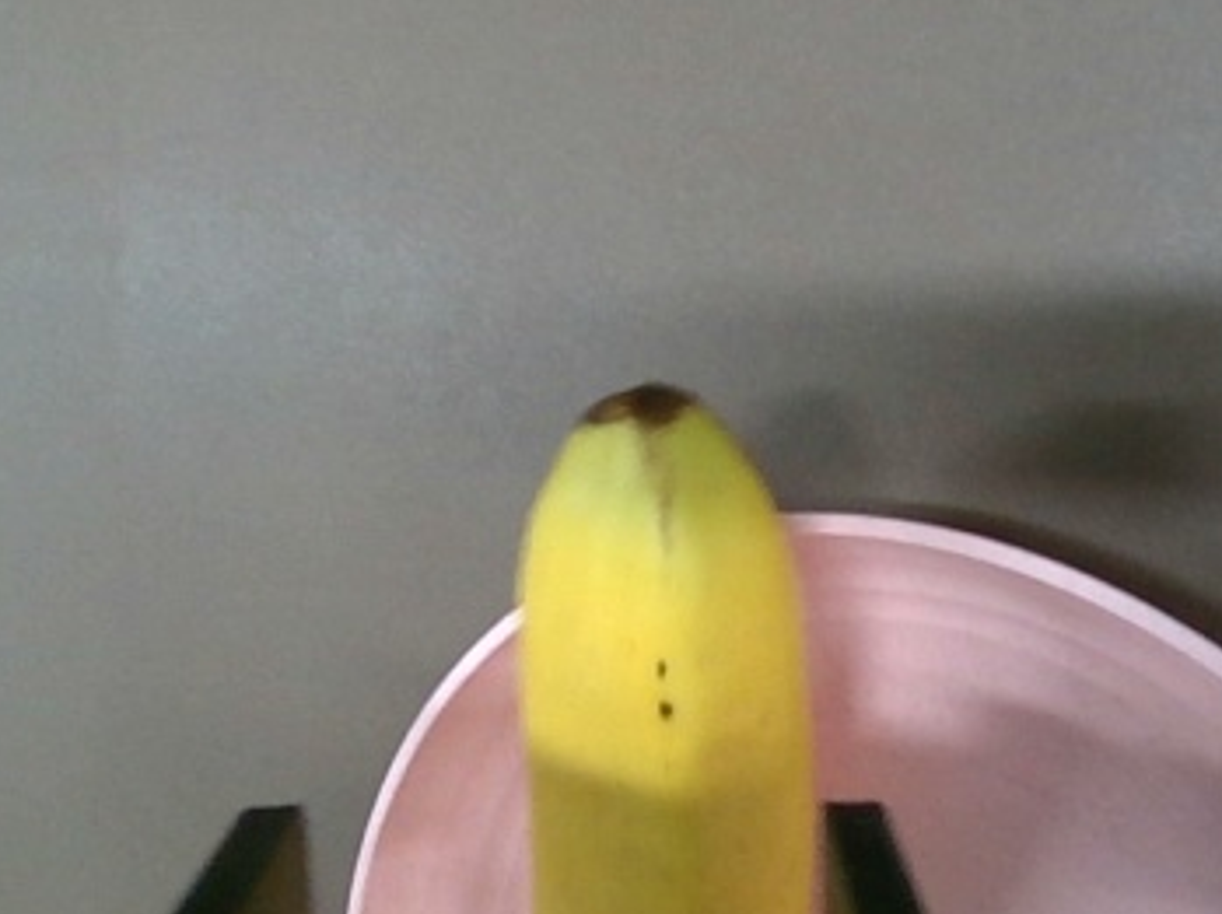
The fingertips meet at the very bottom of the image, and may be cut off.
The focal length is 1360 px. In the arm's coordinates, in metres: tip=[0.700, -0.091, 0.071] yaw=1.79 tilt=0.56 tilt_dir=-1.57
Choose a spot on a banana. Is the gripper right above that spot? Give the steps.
Banana: pixel (663, 838)
Spot straight below the gripper: (573, 871)
Offset right in the image ≈ 0.012 m
Offset up in the image ≈ 0.006 m
Image right, in the arm's axes = (cos(yaw), sin(yaw)) = (cos(1.79), sin(1.79)) = (-0.217, 0.976)
Image up, in the arm's axes = (-sin(yaw), cos(yaw)) = (-0.976, -0.217)
Move = offset right × image right + offset up × image up = 0.012 × (-0.217, 0.976) + 0.006 × (-0.976, -0.217) = (-0.008, 0.010) m
New position = tip + move = (0.700, -0.091) + (-0.008, 0.010) = (0.692, -0.081) m
Length of the move = √((-0.008)² + 0.010²) = 0.013 m
Lined up (within 0.02 m)? 0.013 < 0.02, so yes
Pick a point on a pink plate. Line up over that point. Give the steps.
Pink plate: pixel (1101, 838)
Spot straight below the gripper: (573, 871)
Offset right in the image ≈ 0.049 m
Offset up in the image ≈ -0.007 m, after correcting for the viewing angle (in raw pixels, the point is above the landing spot)
Image right, in the arm's axes = (cos(yaw), sin(yaw)) = (cos(1.79), sin(1.79)) = (-0.217, 0.976)
Image up, in the arm's axes = (-sin(yaw), cos(yaw)) = (-0.976, -0.217)
Move = offset right × image right + offset up × image up = 0.049 × (-0.217, 0.976) + (-0.007) × (-0.976, -0.217) = (-0.004, 0.049) m
New position = tip + move = (0.700, -0.091) + (-0.004, 0.049) = (0.696, -0.042) m
Length of the move = √((-0.004)² + 0.049²) = 0.049 m
Already lined up (within 0.02 m)? 0.049 ≥ 0.02, so no
